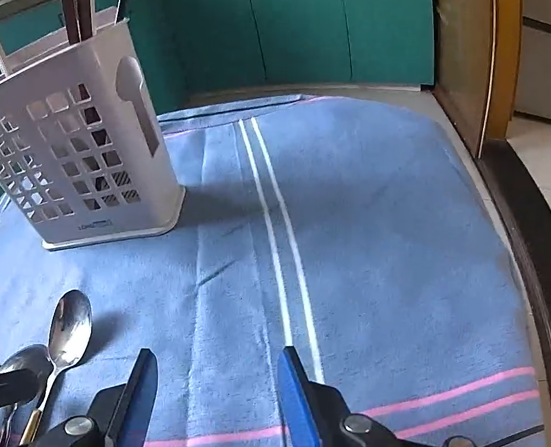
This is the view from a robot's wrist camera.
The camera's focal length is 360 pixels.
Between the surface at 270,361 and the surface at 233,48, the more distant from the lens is the surface at 233,48.
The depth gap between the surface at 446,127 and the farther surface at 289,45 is 221 mm.
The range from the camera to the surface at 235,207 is 283 mm.
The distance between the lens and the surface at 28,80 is 172 mm.
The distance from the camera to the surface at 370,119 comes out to 352 mm.
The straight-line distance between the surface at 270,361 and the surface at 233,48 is 1723 mm.
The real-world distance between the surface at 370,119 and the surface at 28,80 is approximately 307 mm.
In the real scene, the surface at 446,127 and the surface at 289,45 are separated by 805 mm, point to point.
